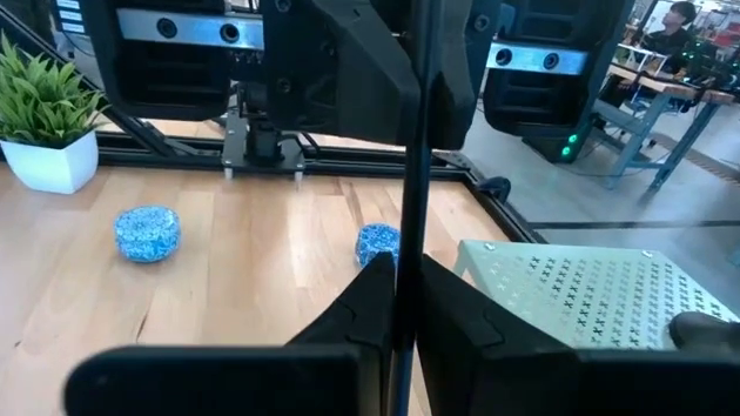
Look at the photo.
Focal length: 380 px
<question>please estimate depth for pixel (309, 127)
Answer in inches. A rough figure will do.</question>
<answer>The depth of pixel (309, 127) is 6 inches.</answer>
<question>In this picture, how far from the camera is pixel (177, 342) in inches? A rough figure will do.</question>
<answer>Along the camera's viewing axis, pixel (177, 342) is 13 inches out.</answer>
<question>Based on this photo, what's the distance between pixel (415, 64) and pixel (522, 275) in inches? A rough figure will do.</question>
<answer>The vector from pixel (415, 64) to pixel (522, 275) has a length of 10 inches.</answer>
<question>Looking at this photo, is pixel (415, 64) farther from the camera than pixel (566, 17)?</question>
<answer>no</answer>
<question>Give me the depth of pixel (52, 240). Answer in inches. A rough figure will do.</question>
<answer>Pixel (52, 240) is at a depth of 16 inches.</answer>
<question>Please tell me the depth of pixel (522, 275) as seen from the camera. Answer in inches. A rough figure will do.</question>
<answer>Pixel (522, 275) sits 12 inches from the camera.</answer>
